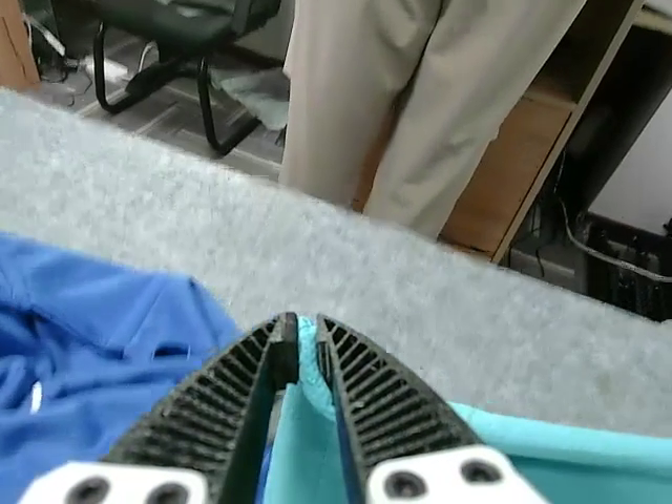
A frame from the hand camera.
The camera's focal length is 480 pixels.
What depth would a depth sensor at the camera report for the blue shirt near (96,327)?
a) 6.5 inches b) 10.7 inches
b

From the camera's viewpoint, is the surface at (379,361) closer in than the surface at (164,454)?
a) Yes b) No
b

How far back from the lens is the surface at (354,51)?
a) 12.6 inches b) 20.0 inches c) 31.7 inches
b

From the camera, how far is the surface at (668,84)?
a) 40.3 inches b) 60.1 inches
a

